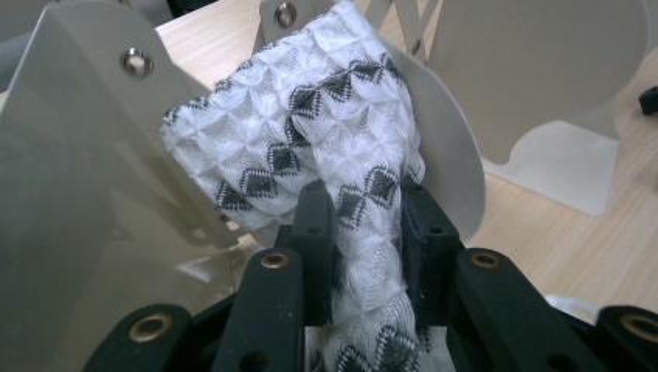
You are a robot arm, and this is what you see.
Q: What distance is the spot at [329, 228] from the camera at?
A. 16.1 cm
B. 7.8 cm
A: B
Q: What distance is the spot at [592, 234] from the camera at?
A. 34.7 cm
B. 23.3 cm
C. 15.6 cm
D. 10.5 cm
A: B
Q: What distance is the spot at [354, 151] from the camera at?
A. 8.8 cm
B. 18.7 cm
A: A
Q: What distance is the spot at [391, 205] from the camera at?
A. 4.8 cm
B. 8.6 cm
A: B
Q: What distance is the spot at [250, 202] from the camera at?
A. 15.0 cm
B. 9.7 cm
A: B
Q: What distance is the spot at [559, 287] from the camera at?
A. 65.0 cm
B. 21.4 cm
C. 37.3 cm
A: B
